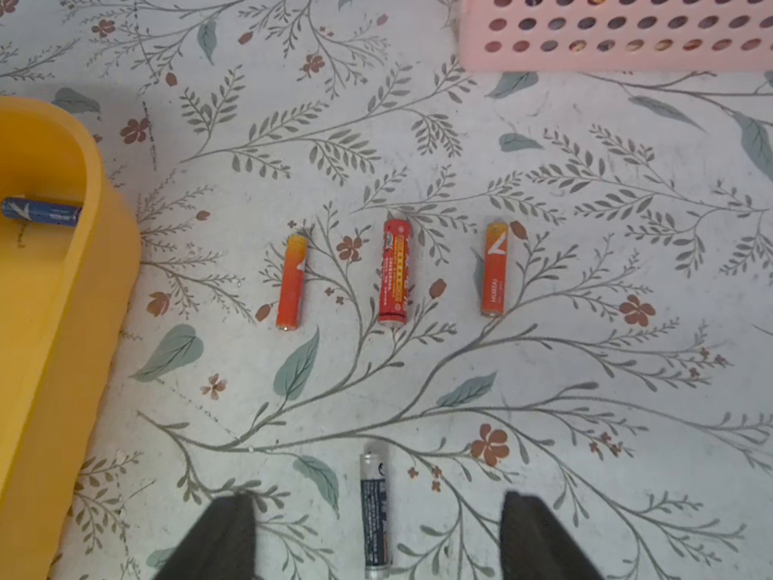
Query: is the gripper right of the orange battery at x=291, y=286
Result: yes
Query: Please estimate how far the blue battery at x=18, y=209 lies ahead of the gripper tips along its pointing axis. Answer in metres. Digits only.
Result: 0.18
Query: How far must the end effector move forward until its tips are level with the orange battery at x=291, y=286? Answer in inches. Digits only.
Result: 6
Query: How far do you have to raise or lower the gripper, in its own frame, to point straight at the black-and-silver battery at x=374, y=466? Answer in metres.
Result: 0.09 down
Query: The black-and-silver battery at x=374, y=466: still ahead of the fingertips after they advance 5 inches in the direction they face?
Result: no
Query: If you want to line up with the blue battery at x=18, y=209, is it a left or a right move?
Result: left
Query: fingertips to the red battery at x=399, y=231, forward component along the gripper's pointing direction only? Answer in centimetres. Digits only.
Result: 16
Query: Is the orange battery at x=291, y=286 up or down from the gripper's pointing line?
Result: down
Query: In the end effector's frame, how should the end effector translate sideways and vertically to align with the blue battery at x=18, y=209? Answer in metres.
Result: 0.19 left and 0.02 down
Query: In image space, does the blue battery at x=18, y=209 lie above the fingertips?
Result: yes
